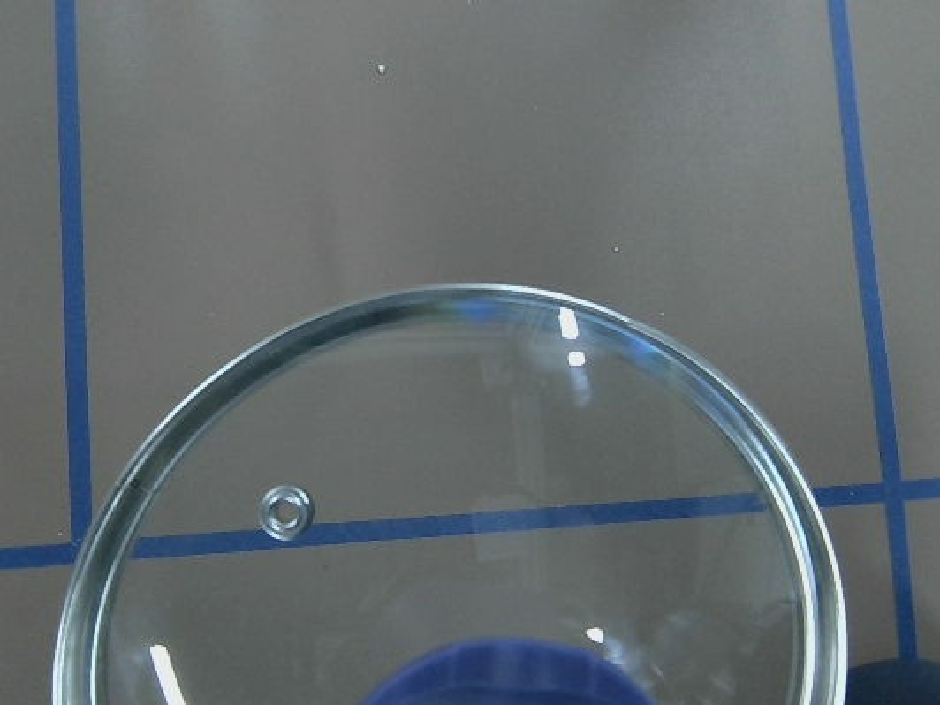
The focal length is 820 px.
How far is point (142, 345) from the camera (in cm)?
39.7
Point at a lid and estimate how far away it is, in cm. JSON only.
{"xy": [467, 467], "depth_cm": 39.9}
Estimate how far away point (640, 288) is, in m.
0.42
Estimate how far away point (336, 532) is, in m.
0.39
